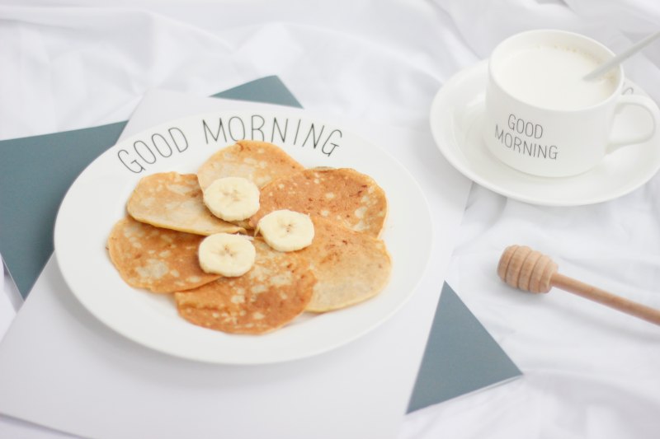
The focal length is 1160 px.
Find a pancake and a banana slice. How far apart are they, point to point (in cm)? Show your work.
Pancake: pixel (252, 296), depth ≈ 74.0 cm
Banana slice: pixel (286, 230), depth ≈ 77.0 cm
Difference in the image plane ≈ 4.7 cm
Depth difference = 77.0 - 74.0 = 3.0 cm
Total distance = √(difference in the image plane² + depth difference²) = √(4.7² + 3.0²) = 5.6 cm
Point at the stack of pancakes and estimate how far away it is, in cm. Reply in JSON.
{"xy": [274, 271], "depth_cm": 75.4}
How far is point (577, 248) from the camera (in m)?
0.819
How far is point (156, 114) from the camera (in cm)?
93.3
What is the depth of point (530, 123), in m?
0.814
